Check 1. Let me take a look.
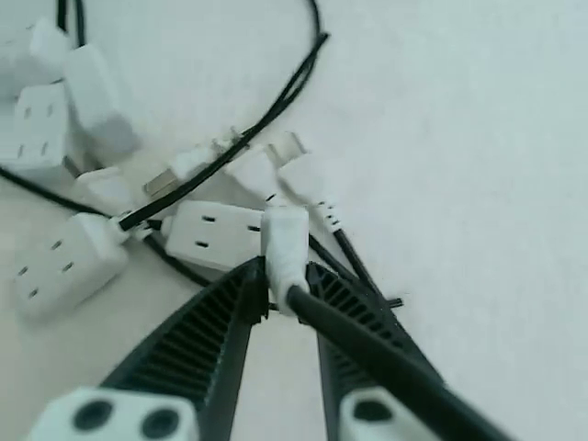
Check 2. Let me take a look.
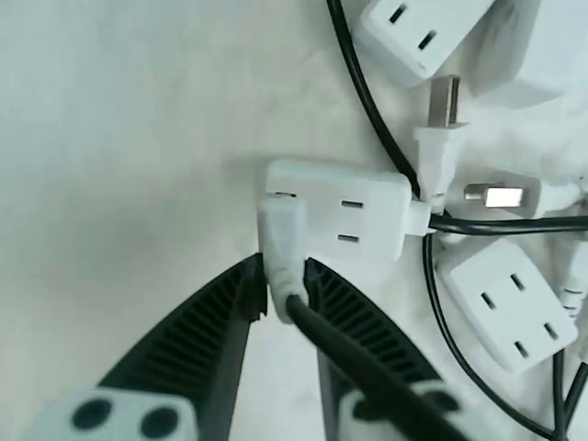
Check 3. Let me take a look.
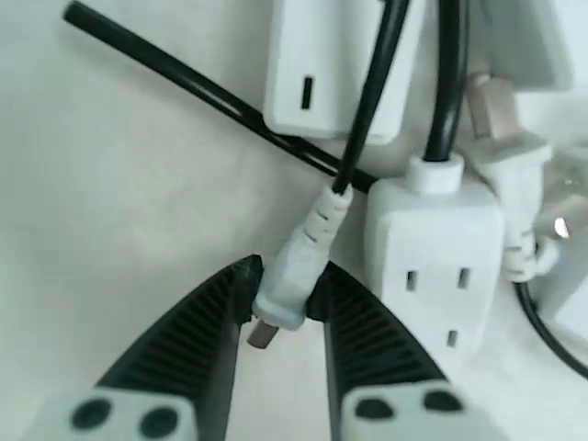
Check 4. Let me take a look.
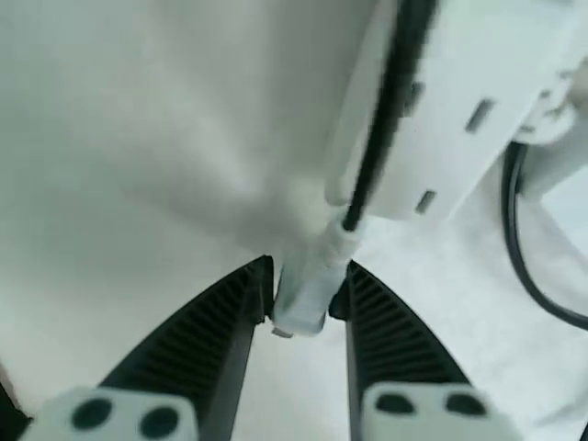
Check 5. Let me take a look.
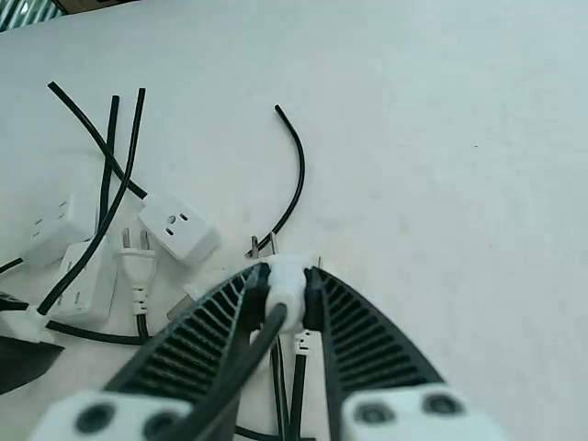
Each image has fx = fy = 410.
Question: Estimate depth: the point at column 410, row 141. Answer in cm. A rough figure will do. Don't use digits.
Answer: twenty-six centimetres

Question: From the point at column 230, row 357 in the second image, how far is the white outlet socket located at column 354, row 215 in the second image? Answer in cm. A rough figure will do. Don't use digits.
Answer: six centimetres

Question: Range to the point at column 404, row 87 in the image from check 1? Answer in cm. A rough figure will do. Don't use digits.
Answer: twenty-one centimetres

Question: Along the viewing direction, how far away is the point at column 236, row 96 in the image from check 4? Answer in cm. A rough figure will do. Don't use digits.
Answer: nine centimetres

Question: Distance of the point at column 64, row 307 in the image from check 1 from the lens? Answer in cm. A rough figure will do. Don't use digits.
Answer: nineteen centimetres

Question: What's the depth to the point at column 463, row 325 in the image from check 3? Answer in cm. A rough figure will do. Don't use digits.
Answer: eleven centimetres

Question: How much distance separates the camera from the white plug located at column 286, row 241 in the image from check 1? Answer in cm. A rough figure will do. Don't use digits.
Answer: thirteen centimetres

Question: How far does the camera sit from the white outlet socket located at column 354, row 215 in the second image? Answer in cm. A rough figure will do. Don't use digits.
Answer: fourteen centimetres

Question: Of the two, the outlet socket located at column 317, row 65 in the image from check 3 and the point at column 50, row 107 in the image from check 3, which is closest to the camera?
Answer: the outlet socket located at column 317, row 65 in the image from check 3

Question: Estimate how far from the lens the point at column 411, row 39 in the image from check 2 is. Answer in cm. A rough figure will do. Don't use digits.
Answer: twelve centimetres

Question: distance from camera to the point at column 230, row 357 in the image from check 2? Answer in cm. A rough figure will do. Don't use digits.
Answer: ten centimetres

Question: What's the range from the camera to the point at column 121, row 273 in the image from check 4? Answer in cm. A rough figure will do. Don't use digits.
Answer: thirteen centimetres

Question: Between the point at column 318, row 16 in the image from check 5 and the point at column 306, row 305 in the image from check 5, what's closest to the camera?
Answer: the point at column 306, row 305 in the image from check 5

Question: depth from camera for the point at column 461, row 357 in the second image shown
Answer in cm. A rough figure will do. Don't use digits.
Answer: sixteen centimetres

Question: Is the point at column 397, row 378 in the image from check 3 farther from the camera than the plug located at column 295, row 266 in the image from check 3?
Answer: no

